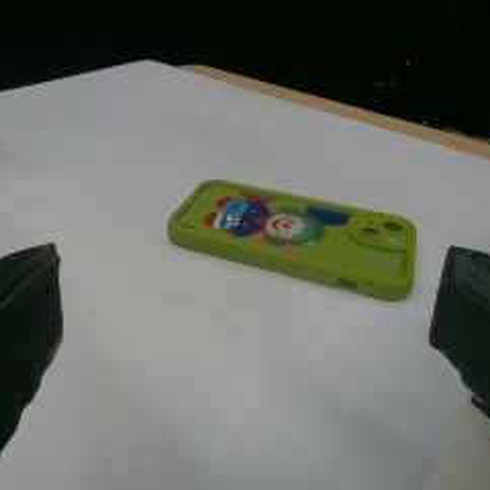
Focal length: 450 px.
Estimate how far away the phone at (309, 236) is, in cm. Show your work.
Physical size ~ 14.9 cm
Endpoints: (182, 205), (414, 263)
Apparent size = sqrt((414 - 182)**2 + (263 - 205)**2) = 239 px
Depth = focal length * physical size / apparent size = 450 * 14.9 / 239 = 28.1 cm
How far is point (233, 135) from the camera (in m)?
0.44
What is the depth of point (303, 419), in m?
0.19
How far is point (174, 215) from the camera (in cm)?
29.3
